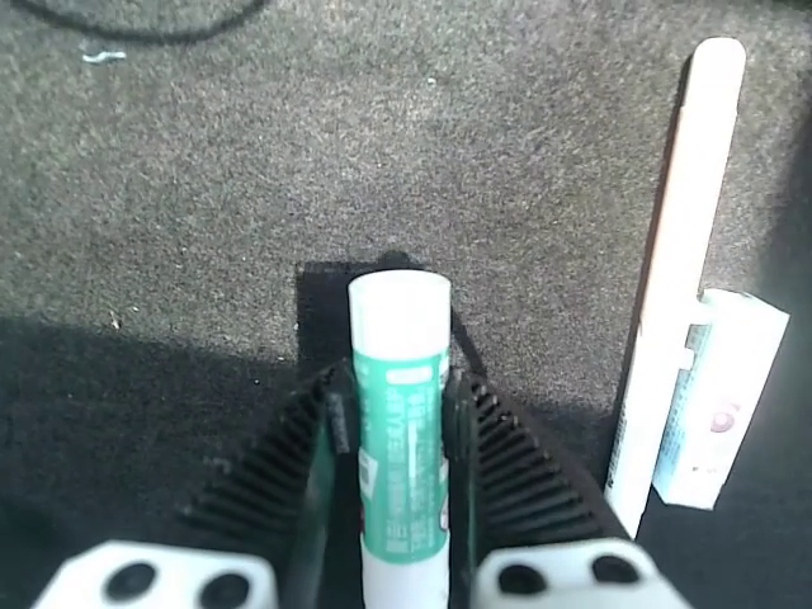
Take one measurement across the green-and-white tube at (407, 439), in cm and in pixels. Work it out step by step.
Real span: about 1.8 cm
Opposite edges: (360, 439), (440, 439)
Apparent span = 440 - 360 = 80 px
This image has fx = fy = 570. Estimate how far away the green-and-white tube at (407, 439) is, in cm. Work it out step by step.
Depth = focal length * real span / apparent span = 570 * 1.8 / 80 = 12.8 cm
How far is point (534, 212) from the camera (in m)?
0.153
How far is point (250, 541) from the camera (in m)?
0.085
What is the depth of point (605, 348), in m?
0.165
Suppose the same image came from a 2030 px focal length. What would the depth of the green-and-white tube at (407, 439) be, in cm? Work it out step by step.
Depth = focal length * real span / apparent span = 2030 * 1.8 / 80 = 45.7 cm
